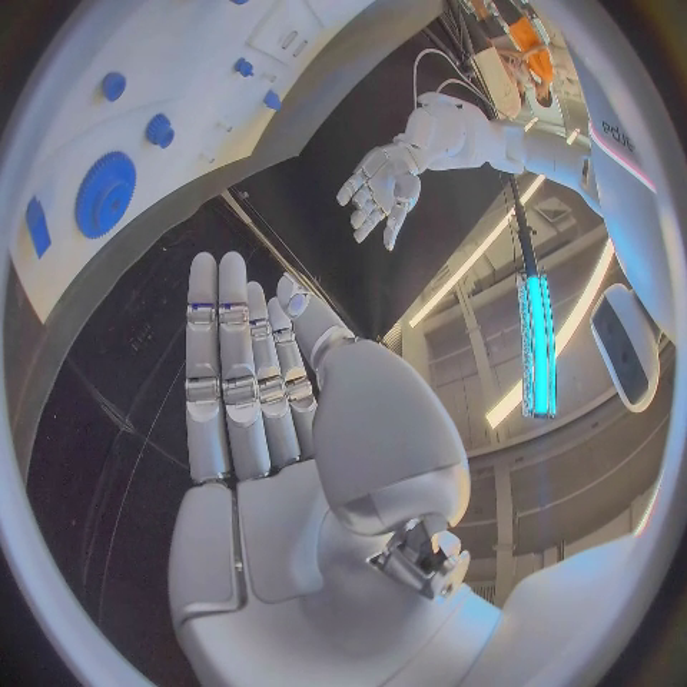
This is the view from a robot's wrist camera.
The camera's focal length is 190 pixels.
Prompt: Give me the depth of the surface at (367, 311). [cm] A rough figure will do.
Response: 138 cm

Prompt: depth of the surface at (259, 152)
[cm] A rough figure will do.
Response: 33 cm

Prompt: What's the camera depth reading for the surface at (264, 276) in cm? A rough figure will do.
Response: 87 cm

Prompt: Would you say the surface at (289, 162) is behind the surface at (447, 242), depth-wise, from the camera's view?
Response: nope

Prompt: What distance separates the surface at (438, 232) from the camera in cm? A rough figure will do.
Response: 120 cm

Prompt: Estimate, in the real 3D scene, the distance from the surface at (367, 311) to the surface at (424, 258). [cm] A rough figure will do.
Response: 53 cm

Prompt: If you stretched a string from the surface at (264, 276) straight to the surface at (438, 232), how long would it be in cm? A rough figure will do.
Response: 120 cm

